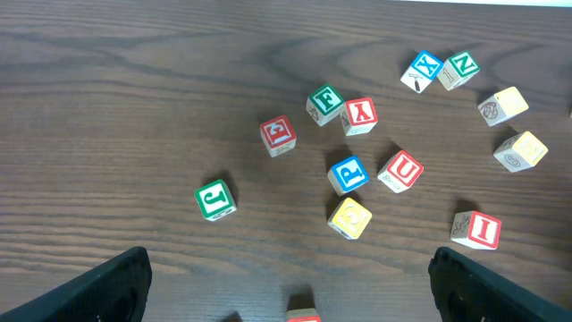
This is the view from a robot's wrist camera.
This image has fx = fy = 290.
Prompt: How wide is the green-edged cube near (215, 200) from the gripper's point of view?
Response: 1.2 inches

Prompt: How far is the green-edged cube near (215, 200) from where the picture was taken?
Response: 11.1 inches

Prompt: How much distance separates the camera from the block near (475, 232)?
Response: 11.2 inches

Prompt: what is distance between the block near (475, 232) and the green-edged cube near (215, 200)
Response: 10.2 inches

